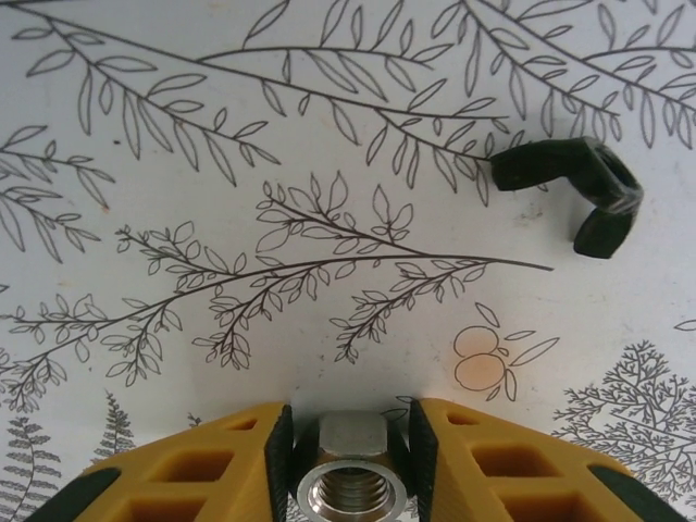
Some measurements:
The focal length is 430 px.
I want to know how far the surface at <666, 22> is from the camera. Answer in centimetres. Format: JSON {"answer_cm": 6.1}
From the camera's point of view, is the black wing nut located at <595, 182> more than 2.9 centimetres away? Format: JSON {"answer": true}
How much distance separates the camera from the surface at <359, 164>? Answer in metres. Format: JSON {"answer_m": 0.070}
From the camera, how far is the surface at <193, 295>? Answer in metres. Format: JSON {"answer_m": 0.081}
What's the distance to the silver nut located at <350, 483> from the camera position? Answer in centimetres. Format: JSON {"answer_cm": 8.9}
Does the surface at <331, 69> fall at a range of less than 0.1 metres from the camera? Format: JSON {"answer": true}
